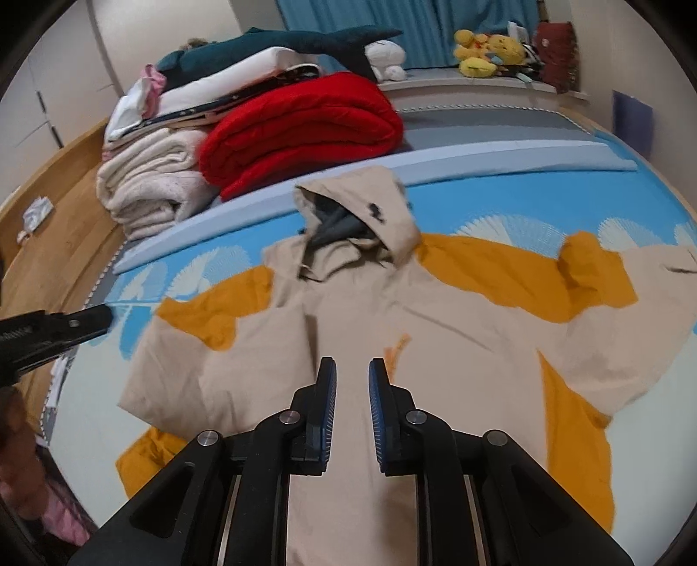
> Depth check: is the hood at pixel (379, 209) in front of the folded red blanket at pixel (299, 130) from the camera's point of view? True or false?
True
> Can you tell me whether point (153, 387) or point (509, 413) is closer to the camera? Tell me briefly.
Should be point (509, 413).
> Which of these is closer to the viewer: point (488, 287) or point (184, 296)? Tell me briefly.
Point (488, 287) is nearer.
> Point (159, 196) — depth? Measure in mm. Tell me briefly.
The camera is 652 millimetres from point (159, 196).
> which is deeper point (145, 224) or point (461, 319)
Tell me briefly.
I think point (145, 224).
